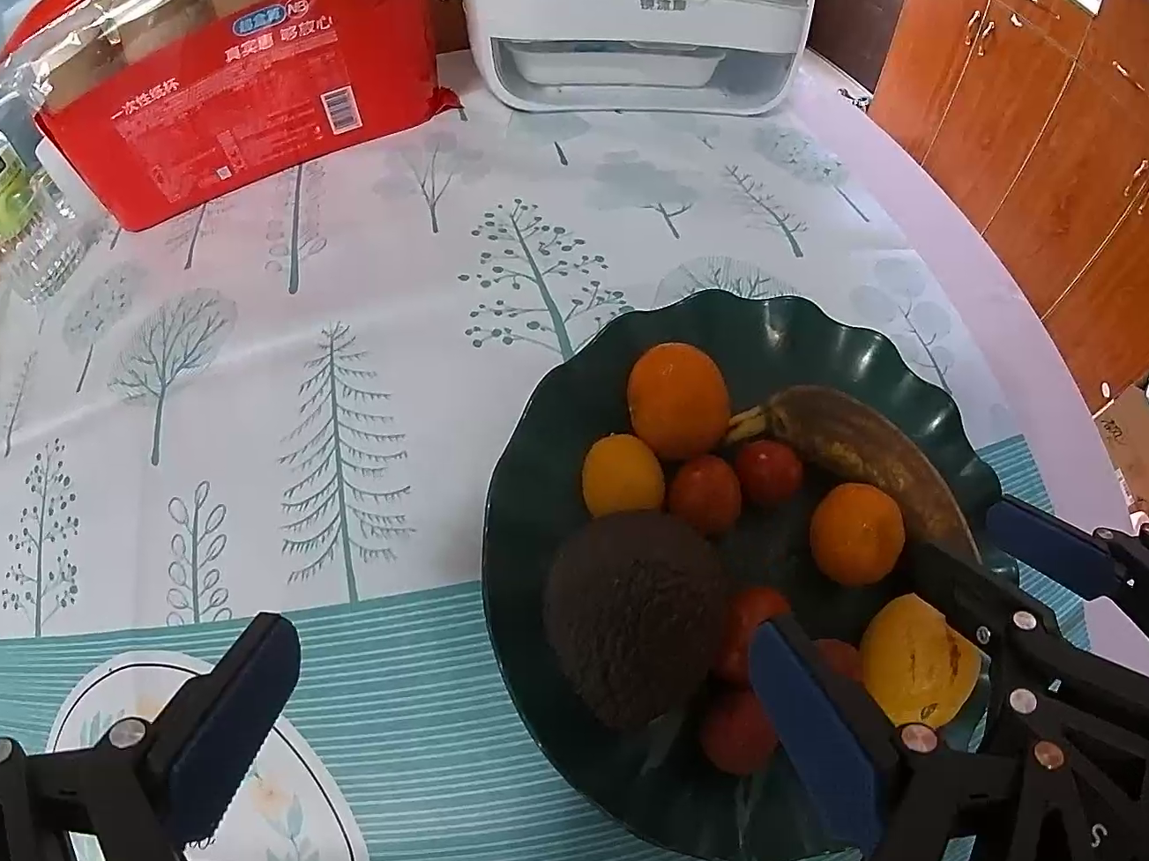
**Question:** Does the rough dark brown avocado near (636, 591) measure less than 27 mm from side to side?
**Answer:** Nope.

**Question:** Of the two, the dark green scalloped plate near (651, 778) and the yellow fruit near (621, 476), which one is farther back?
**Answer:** The yellow fruit, I'd say.

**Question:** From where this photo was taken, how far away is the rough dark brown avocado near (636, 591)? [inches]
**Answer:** It's roughly 6.0 in from the lens.

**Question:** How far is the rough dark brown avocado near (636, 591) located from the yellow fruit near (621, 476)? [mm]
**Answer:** Roughly 55 mm in a straight line.

